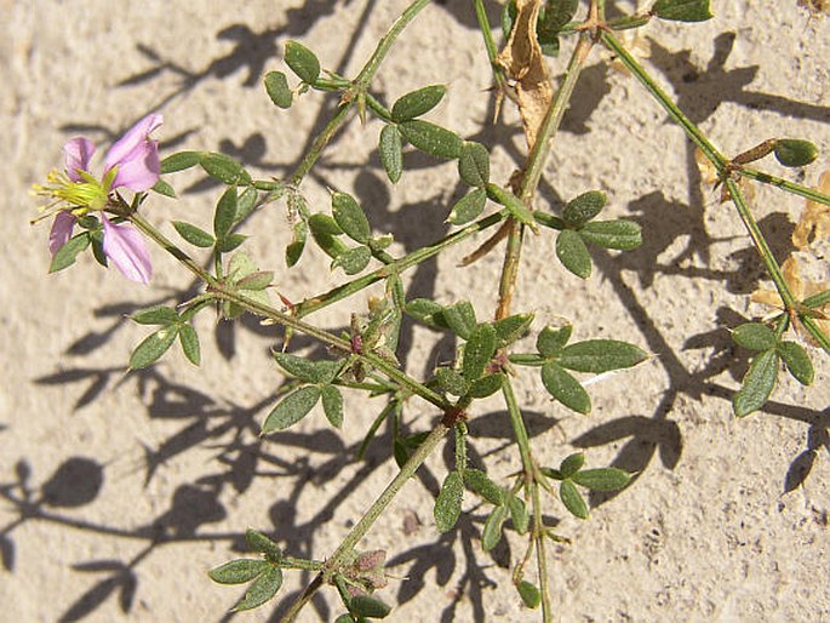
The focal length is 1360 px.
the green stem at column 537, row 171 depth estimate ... 14.7 cm
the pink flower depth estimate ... 13.3 cm
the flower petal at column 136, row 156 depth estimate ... 13.3 cm
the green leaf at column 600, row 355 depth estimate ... 13.9 cm
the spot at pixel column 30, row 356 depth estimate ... 18.0 cm
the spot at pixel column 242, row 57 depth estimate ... 17.5 cm
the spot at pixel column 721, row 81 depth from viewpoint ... 16.1 cm
